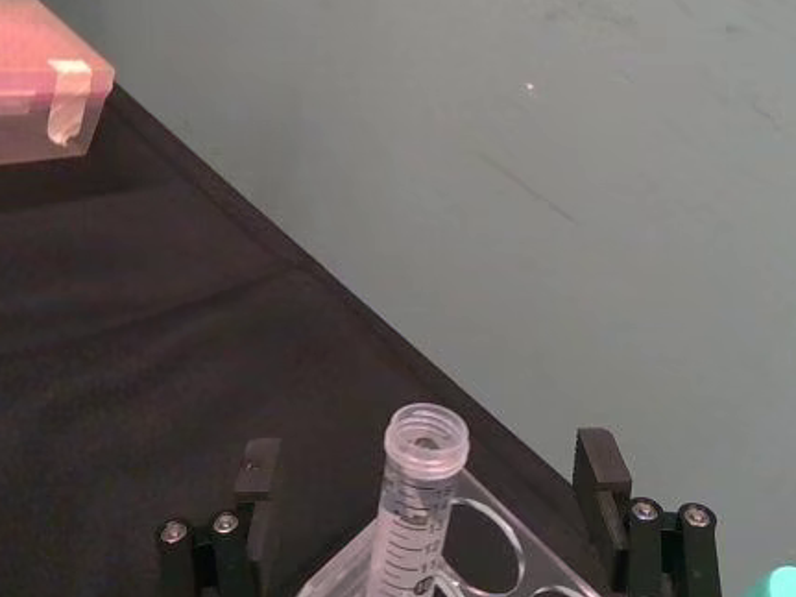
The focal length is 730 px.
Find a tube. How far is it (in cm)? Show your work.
Position in the image: (414, 523)
Endpoints: (379, 505), (450, 515)
Span in pixels = √((450 - 379)² + (515 - 505)²) = 72 px
Physical span ≈ 1.6 cm
Depth = focal length · physical span / span in pixels = 730 · 1.6 / 72 = 16.2 cm
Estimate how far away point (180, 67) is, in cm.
92.6
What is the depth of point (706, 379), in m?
0.659
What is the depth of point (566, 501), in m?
0.350
